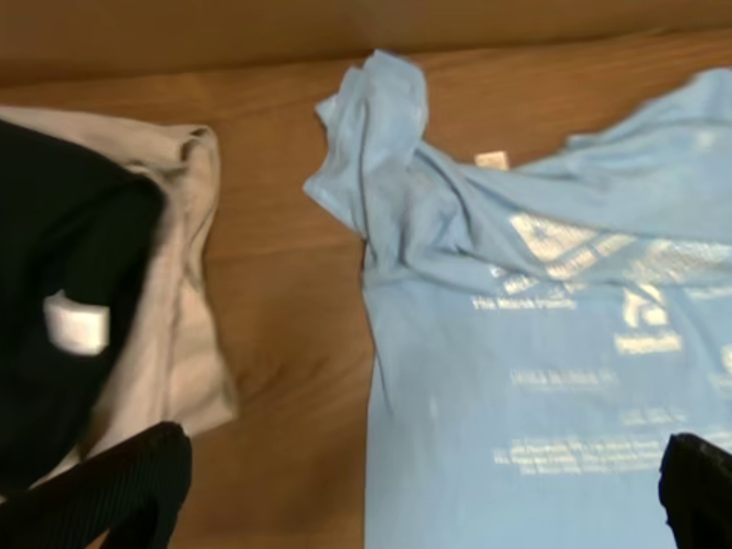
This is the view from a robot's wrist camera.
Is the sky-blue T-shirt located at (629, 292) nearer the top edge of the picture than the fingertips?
yes
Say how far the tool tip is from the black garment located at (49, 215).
31.0 centimeters
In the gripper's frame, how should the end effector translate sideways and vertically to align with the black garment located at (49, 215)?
22.8 centimeters left and 2.5 centimeters down
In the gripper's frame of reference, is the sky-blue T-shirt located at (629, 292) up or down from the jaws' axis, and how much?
12.7 centimeters down
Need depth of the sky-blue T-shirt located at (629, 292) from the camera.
42.3 centimeters
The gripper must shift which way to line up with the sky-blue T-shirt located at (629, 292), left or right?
right
